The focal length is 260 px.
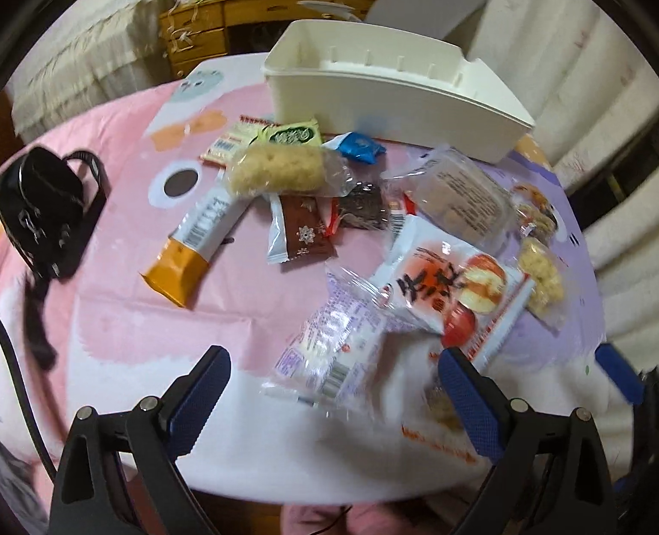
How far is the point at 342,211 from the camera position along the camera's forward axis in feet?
0.746

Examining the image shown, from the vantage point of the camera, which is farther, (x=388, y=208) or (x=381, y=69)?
(x=381, y=69)

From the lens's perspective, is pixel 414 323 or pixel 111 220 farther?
pixel 111 220

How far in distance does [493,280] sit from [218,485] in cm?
27.0

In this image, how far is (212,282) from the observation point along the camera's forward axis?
0.688ft

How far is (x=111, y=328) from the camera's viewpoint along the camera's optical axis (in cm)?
18.4

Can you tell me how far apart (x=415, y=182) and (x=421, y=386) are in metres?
0.181

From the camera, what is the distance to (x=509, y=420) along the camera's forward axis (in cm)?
5.8

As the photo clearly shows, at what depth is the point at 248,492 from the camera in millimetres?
143

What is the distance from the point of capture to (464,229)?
0.224m

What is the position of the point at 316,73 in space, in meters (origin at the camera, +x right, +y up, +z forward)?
(-0.013, 0.189, 0.206)

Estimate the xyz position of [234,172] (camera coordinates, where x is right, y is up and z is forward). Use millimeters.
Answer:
(-81, 82, 206)

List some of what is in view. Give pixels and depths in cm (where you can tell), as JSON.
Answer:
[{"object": "empty white plastic bin", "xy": [393, 89], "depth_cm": 21.8}, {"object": "black bag", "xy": [46, 209]}, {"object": "clear purple-print packet", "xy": [333, 350]}]

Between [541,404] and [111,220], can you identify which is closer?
[541,404]

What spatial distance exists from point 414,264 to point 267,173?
0.139 m

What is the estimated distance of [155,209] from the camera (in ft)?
0.773

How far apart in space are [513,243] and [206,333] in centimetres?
32.8

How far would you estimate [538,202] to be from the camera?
27.5cm
